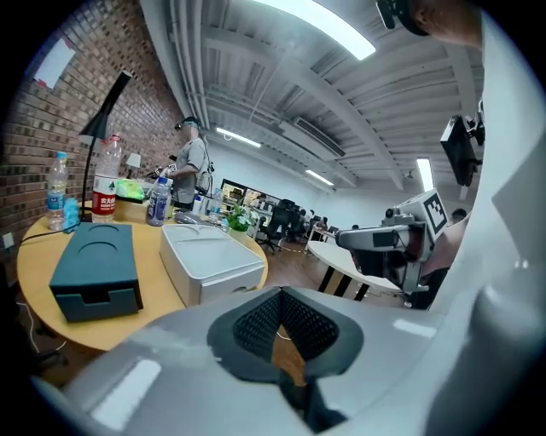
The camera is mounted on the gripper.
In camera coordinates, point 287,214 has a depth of 2.574 m.
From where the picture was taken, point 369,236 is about 0.151 m away.
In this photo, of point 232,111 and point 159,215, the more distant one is point 232,111.
